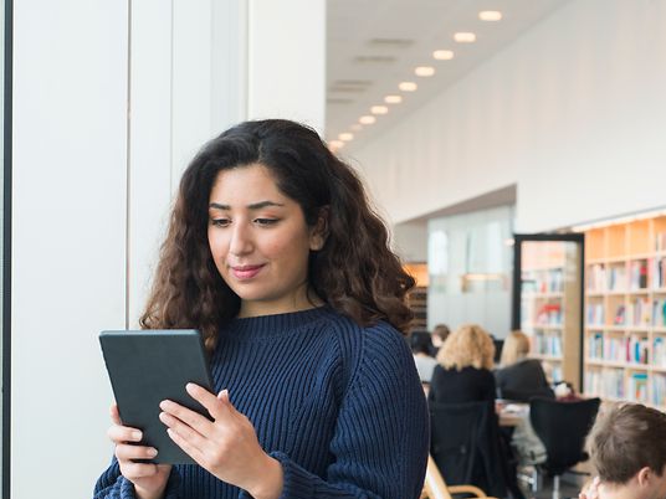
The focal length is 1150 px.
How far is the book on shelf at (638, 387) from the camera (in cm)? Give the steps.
Endpoints: (637, 372), (637, 401)
Physical size ≈ 29.2 cm
Size in pixels = 401 - 372 = 29 px
Distance from the camera = focal length * physical size / size in pixels = 1150 * 29.2 / 29 = 1157.9 cm
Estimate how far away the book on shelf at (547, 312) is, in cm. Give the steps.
Endpoints: (534, 315), (564, 315)
Physical size ≈ 34.2 cm
Size in pixels = 564 - 534 = 30 px
Distance from the camera = focal length * physical size / size in pixels = 1150 * 34.2 / 30 = 1311.0 cm
